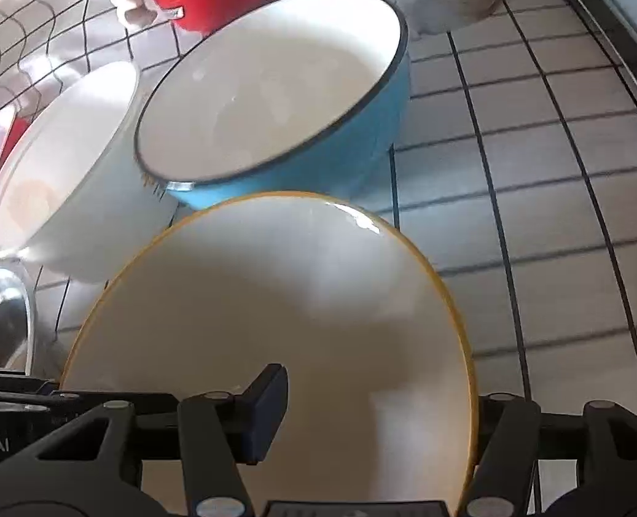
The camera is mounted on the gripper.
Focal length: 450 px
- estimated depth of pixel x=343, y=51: 22.5 centimeters
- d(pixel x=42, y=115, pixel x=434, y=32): 29.0 centimeters
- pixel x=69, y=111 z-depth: 28.7 centimeters
